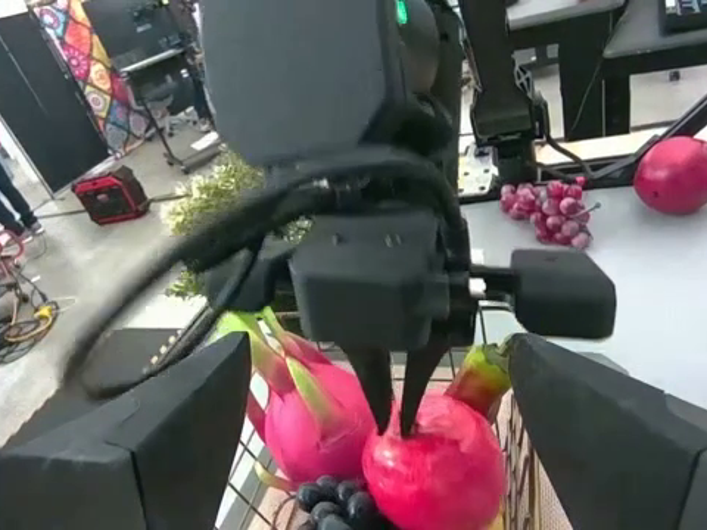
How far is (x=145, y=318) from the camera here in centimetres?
236.8

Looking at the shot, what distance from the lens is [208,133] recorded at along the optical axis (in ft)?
14.45

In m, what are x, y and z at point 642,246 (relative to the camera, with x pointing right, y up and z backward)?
(0.303, 0.019, -0.507)

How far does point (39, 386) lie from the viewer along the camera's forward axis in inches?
85.96

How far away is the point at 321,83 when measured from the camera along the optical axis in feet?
0.45

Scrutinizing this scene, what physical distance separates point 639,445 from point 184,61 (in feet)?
15.27

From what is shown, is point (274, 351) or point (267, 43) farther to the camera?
point (274, 351)

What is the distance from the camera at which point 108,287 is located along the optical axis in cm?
281.3

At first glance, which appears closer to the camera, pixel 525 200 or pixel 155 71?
pixel 525 200

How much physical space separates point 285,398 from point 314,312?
0.18m

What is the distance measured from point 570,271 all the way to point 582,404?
13.3 centimetres

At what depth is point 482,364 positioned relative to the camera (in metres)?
0.30

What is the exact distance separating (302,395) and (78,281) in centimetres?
320.0

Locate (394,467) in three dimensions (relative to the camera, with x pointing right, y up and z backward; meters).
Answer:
(0.022, -0.110, -0.257)

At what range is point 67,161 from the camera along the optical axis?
4503 mm

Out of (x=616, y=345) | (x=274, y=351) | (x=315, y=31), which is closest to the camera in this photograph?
(x=315, y=31)

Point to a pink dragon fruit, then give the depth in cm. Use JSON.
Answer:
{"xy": [312, 418], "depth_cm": 30.6}

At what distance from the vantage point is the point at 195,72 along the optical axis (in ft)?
13.72
